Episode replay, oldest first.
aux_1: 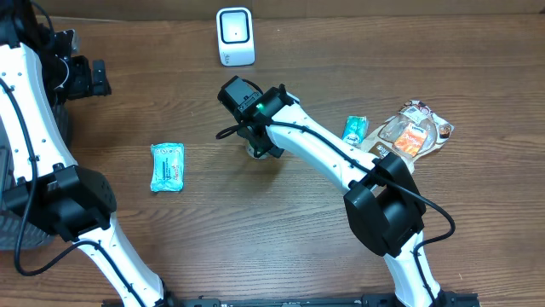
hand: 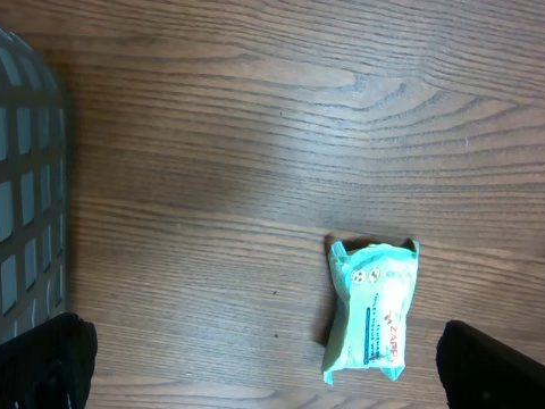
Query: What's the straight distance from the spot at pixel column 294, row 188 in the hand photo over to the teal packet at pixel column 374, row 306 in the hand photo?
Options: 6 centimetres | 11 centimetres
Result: 11 centimetres
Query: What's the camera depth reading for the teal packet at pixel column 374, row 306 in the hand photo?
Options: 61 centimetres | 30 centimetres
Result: 30 centimetres
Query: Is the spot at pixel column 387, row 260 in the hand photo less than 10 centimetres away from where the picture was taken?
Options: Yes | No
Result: No
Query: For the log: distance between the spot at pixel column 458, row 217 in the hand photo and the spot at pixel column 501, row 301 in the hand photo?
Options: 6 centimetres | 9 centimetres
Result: 9 centimetres
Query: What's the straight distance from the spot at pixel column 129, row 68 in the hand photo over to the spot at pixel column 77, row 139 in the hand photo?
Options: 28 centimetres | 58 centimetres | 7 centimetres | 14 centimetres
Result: 7 centimetres
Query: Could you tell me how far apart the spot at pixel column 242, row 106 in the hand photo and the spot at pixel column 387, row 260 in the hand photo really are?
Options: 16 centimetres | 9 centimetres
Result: 16 centimetres
